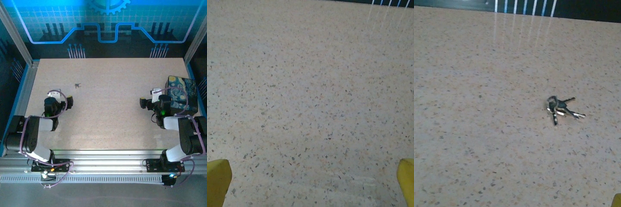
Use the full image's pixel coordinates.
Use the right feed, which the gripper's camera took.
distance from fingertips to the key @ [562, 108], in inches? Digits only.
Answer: 6.3
